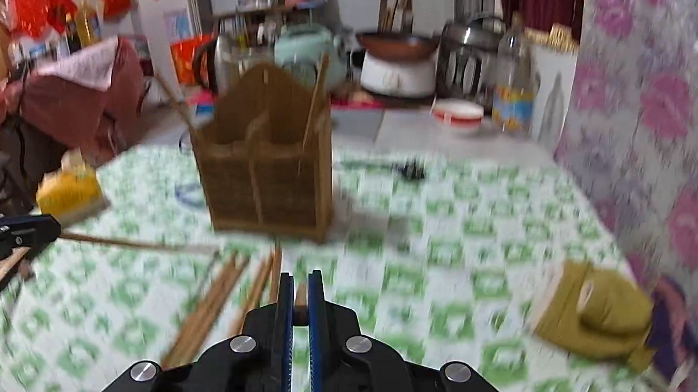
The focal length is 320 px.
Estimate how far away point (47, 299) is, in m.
0.28
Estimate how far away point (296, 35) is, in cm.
89.1
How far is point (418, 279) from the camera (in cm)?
29.8
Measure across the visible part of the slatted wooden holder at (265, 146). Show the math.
True size: about 19.6 cm
Opposite edges: (256, 65), (267, 233)
Apparent size = sqrt((267 - 256)^2 + (233 - 65)^2) = 168 px
